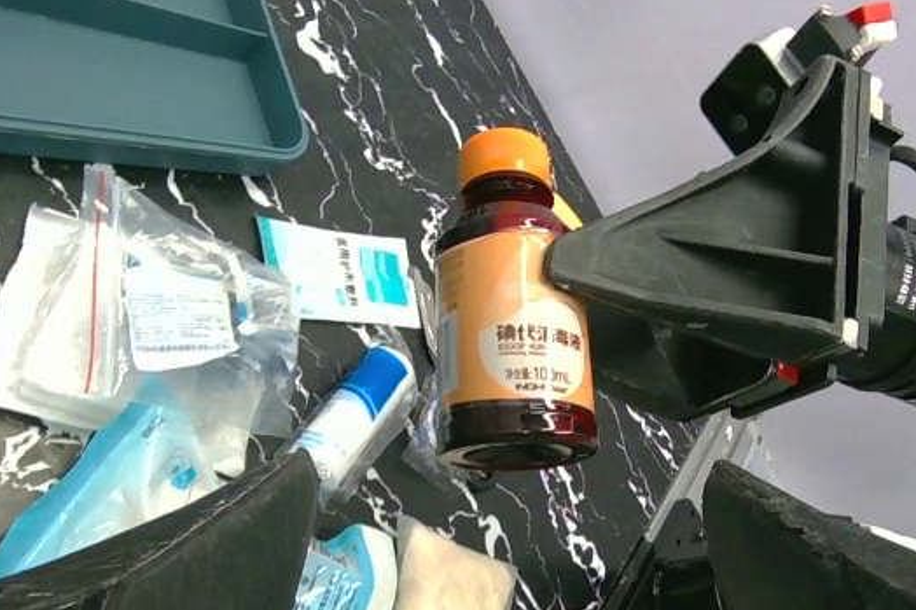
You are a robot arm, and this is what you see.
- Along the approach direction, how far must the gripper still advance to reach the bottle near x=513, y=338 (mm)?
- Roughly 42 mm ahead of the tips.
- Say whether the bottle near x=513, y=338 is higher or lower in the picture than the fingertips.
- The bottle near x=513, y=338 is higher in the picture.
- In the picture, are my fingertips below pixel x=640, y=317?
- Yes.
